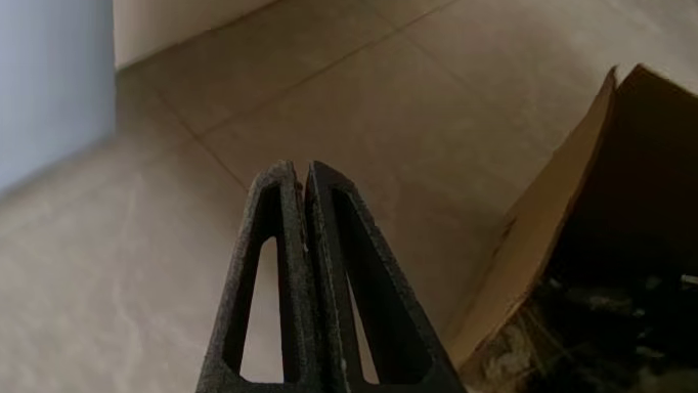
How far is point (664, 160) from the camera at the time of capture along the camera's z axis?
1137 mm

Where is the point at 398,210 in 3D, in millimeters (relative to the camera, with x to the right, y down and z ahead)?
(89, 25, 1295)

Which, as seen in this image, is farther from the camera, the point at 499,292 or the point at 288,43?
the point at 288,43

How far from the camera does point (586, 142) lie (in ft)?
3.188

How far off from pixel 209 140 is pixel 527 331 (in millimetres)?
679

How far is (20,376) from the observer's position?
945 mm

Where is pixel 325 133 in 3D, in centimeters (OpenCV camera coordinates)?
(-5.2, -12.9, 135.7)

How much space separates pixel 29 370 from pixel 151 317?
0.676 ft

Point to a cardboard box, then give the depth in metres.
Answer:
[693, 294], 1.243 metres

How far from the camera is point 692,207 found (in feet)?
3.840

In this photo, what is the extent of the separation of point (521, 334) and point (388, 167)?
397 mm

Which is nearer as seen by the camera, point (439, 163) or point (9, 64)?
point (9, 64)

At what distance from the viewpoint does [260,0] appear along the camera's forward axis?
1377 mm

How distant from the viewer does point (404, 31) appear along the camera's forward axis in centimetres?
158.6

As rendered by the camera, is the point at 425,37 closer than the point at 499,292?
No

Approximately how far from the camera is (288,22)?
59.60 inches

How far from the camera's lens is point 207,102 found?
1.326 m

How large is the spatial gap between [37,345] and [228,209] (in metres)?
0.404
